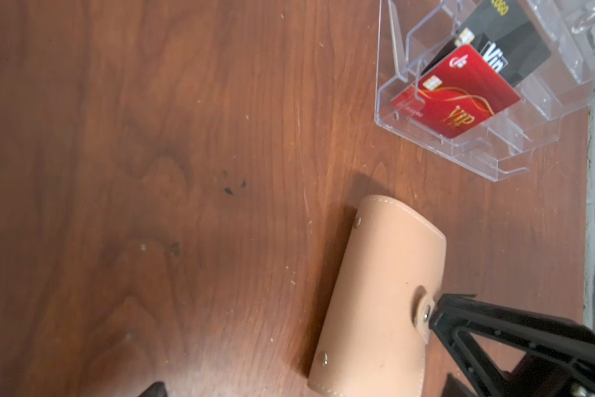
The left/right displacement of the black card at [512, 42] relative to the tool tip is 13.0 cm right.
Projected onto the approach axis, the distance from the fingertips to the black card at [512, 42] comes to 14.3 cm.
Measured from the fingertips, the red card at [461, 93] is 19.9 cm away.
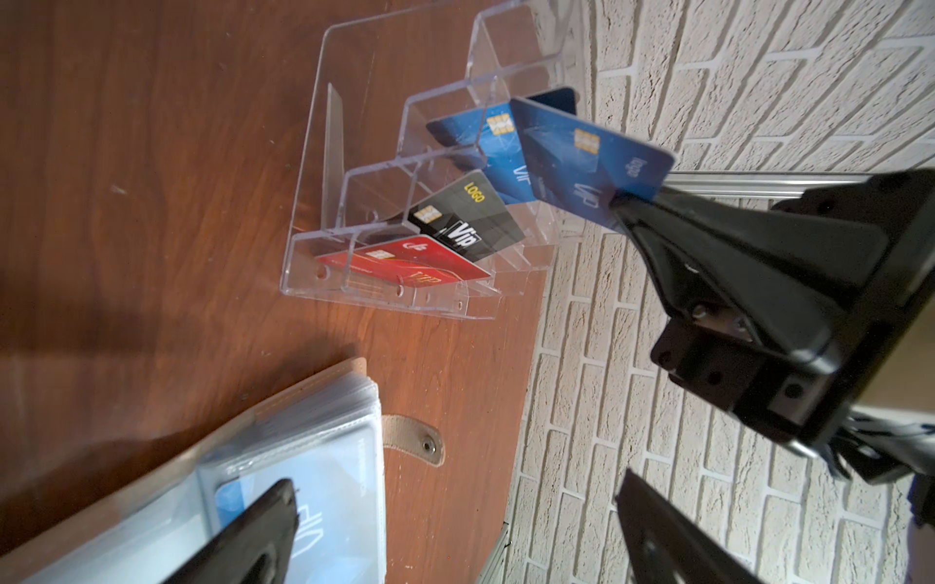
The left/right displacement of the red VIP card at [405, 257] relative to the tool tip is 2.5 cm left.
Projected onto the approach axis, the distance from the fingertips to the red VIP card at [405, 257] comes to 8.0 cm.
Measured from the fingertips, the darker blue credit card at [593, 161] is 12.1 cm away.
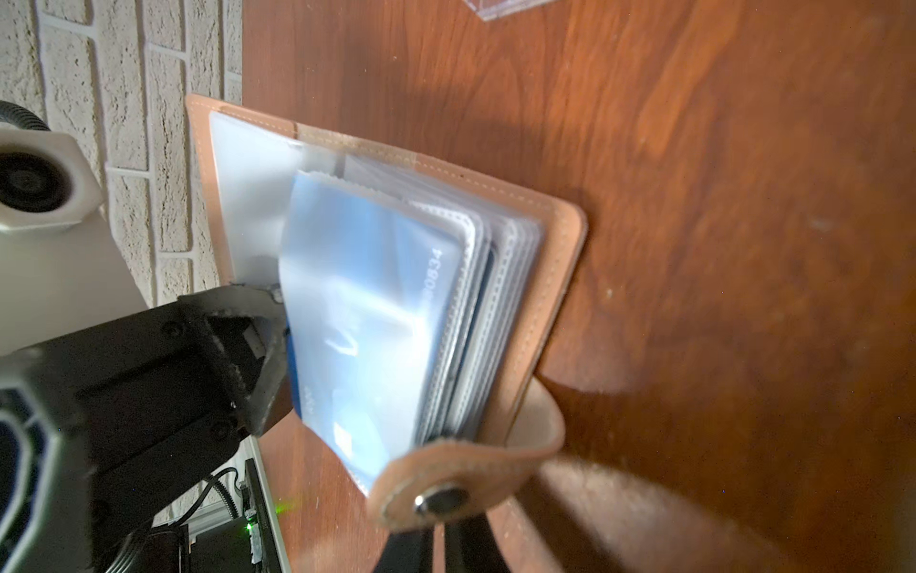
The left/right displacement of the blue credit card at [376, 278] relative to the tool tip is 1.7 cm left.
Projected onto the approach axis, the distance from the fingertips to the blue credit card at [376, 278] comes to 1.0 cm.
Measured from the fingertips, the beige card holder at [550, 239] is 6.8 cm away.
